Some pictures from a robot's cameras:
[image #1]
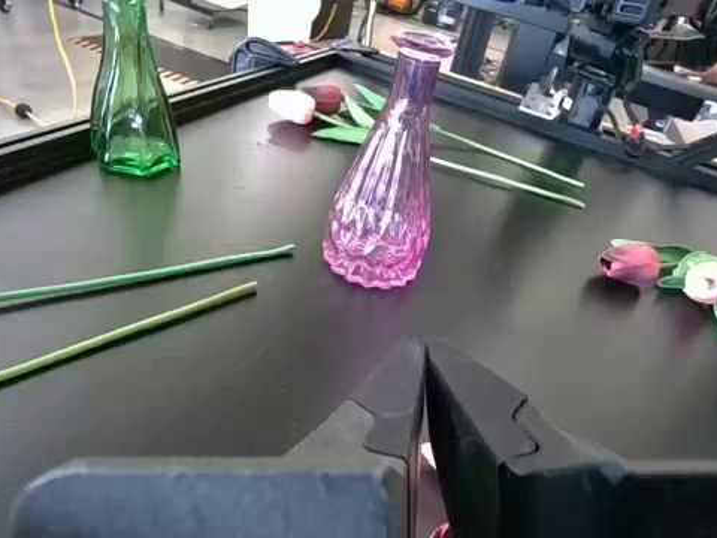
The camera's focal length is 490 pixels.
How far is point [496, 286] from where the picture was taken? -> about 337 mm
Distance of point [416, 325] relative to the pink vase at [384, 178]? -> about 90 mm
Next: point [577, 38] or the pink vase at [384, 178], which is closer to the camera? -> the pink vase at [384, 178]
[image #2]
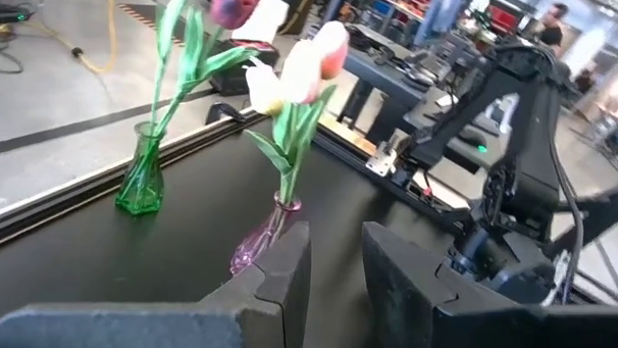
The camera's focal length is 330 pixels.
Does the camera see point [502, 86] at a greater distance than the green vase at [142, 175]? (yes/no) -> yes
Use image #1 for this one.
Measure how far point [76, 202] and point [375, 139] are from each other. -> about 206 mm
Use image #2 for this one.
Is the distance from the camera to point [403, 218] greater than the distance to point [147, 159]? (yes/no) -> yes
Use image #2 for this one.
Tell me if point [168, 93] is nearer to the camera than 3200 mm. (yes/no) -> yes
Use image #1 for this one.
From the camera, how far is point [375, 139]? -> about 289 mm
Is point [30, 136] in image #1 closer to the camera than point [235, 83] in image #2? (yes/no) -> yes
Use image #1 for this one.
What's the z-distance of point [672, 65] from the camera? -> about 681 mm
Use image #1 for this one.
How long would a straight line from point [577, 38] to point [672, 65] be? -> about 215 mm
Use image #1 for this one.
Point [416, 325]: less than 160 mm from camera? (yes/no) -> no
